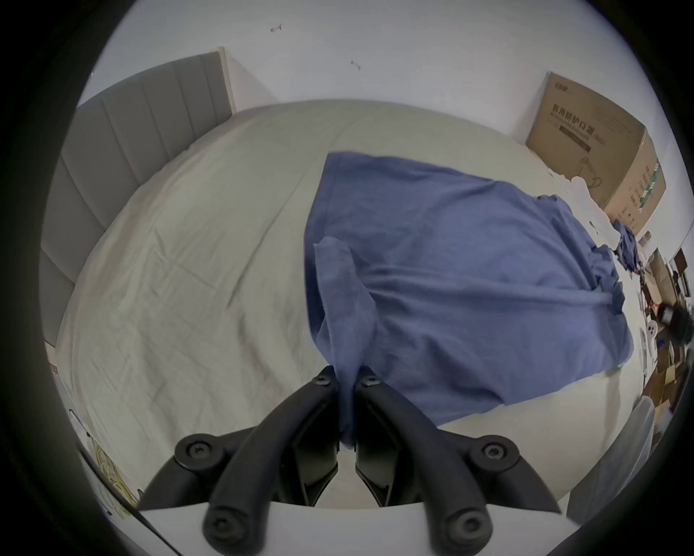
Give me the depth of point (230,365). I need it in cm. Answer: 13.9
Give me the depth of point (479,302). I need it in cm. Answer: 17.2
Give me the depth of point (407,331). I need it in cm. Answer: 15.6
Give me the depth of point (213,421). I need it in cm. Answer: 11.2
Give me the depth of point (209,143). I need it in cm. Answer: 42.6
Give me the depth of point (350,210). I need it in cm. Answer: 23.6
